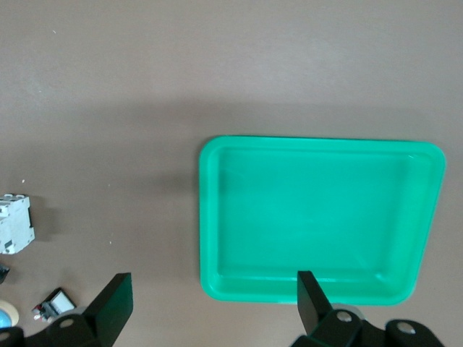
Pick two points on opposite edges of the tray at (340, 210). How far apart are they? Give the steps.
Real size ≈ 33.2 cm
Edges: (199, 217), (430, 224)
Size in pixels = √((430 - 199)² + (224 - 217)²) = 231 px
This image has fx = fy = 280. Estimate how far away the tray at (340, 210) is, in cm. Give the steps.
Distance = focal length · real size / size in pixels = 280 · 33.2 / 231 = 40.2 cm
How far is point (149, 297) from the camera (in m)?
0.477
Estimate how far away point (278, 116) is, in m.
0.385
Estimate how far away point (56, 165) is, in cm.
41.2
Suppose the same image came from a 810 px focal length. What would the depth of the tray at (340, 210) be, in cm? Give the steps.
Distance = focal length · real size / size in pixels = 810 · 33.2 / 231 = 116.4 cm
